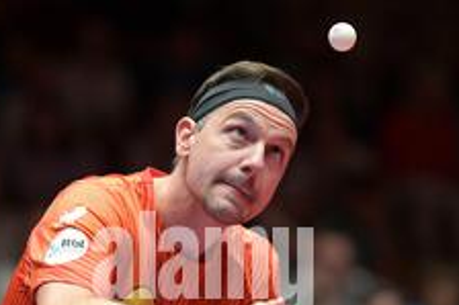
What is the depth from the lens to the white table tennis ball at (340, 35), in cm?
564.1
